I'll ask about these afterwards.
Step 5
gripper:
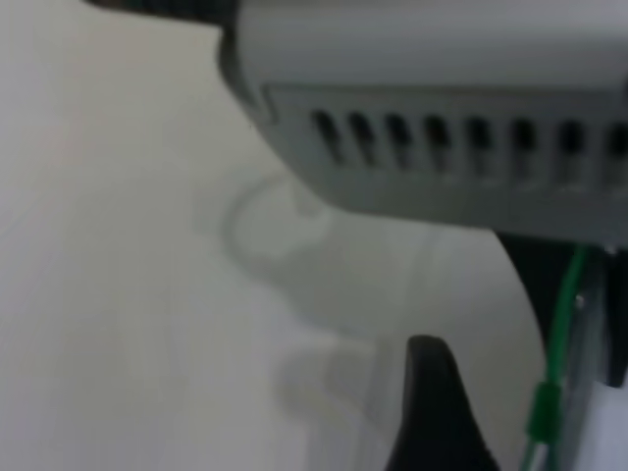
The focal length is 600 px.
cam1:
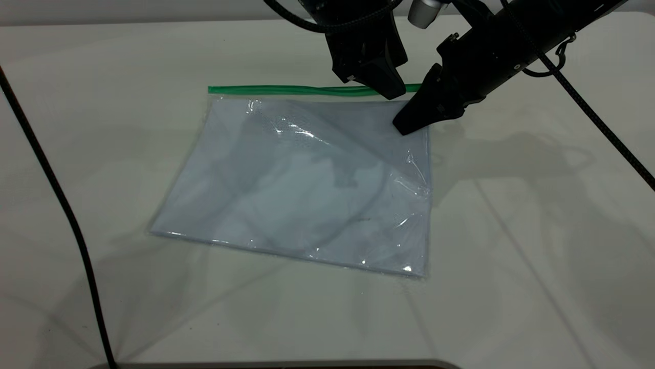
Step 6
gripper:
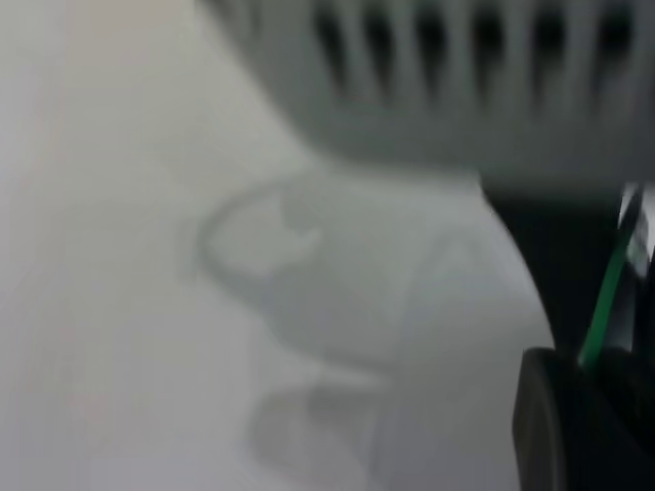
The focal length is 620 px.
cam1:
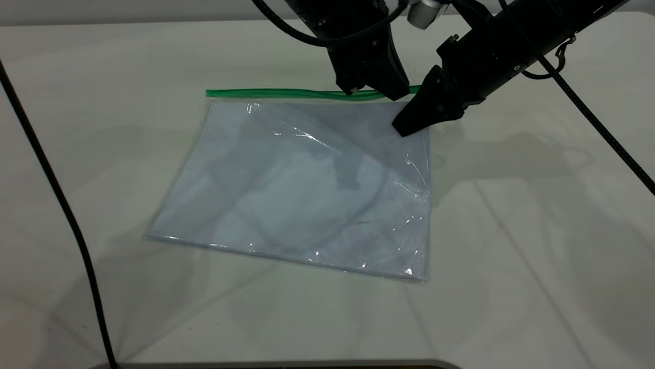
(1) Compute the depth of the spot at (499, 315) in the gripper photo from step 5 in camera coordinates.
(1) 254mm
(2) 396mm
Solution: 1
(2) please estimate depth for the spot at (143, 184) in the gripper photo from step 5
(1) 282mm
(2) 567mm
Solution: 1
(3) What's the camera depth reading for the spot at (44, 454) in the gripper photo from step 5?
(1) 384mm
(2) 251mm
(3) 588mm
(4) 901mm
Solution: 2
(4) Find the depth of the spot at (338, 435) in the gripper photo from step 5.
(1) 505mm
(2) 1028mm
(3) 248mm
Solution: 3
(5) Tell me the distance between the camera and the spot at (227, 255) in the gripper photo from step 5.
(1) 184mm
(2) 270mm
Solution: 2
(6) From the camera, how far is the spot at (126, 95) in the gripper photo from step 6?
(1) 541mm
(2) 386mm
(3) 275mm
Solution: 3
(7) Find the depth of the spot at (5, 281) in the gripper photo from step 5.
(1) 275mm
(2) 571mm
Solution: 1
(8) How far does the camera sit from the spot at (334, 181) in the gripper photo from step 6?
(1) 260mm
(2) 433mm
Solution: 1
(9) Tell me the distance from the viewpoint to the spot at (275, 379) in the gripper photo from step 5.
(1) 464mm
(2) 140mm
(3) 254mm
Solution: 3
